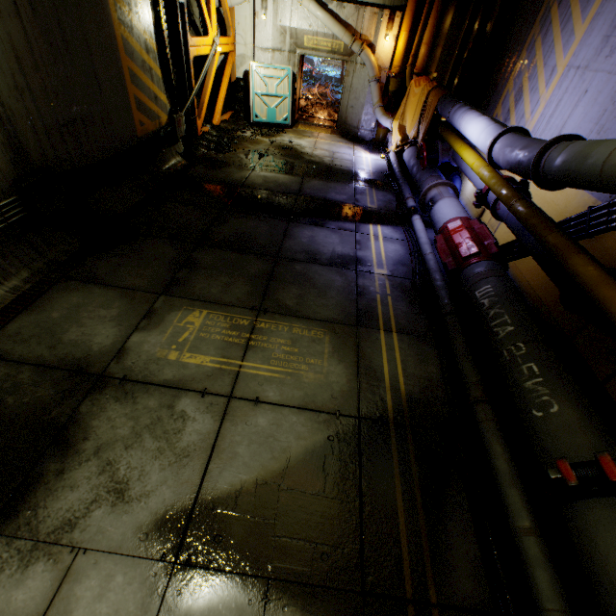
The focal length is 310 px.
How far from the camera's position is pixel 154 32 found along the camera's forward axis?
6879mm

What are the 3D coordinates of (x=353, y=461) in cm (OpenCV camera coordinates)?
(47, 158, 317)

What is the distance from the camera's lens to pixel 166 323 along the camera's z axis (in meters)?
4.23

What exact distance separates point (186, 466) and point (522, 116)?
340 inches

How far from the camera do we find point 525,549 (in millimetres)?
2566

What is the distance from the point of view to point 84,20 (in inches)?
198

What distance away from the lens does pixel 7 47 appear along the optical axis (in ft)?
13.0

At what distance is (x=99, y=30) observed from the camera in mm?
5375

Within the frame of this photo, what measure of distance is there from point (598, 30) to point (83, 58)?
830cm

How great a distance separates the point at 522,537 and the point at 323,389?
2.21m

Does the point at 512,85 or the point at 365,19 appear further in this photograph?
the point at 365,19

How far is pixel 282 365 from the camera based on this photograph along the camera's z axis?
3.96 m

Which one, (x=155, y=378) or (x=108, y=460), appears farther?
(x=155, y=378)

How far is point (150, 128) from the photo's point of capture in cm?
732

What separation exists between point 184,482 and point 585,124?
728 cm

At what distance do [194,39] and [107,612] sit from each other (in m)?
11.9

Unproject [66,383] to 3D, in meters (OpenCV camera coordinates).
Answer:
(-2.67, 0.84, 3.41)

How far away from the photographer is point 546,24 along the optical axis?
6148 millimetres

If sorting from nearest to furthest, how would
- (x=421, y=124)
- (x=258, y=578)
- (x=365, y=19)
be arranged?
(x=258, y=578) → (x=421, y=124) → (x=365, y=19)

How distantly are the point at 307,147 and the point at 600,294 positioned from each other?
34.7ft

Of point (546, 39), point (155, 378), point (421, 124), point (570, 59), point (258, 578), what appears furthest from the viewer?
point (421, 124)

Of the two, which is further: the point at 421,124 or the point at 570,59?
the point at 421,124

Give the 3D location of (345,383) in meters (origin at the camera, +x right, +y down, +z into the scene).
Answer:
(0.47, 0.95, 3.87)
